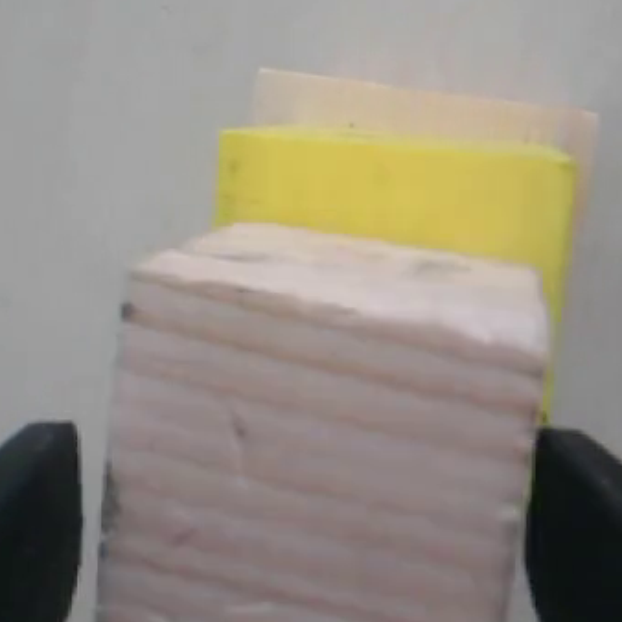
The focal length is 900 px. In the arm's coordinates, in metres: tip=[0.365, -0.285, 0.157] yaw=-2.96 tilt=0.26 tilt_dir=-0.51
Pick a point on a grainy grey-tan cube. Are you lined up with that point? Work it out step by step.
Grainy grey-tan cube: at (319, 479)
Going straight down, the gripper lands at: (316, 493)
Error right in the picture ≈ 0.003 m
Error up in the picture ≈ 0.011 m
Picture right, in the arm's axes = (cos(yaw), sin(yaw)) = (cos(-2.96), sin(-2.96)) = (-0.984, -0.181)
Picture up, in the arm's axes = (-sin(yaw), cos(yaw)) = (0.181, -0.984)
Move = error right × picture right + error up × picture up = 0.003 × (-0.984, -0.181) + 0.011 × (0.181, -0.984) = (-0.001, -0.011) m
New position = tip + move = (0.365, -0.285) + (-0.001, -0.011) = (0.364, -0.296) m
Distance to move = √((-0.001)² + (-0.011)²) = 0.011 m
Lined up (within 0.02 m)? 0.011 < 0.02, so yes
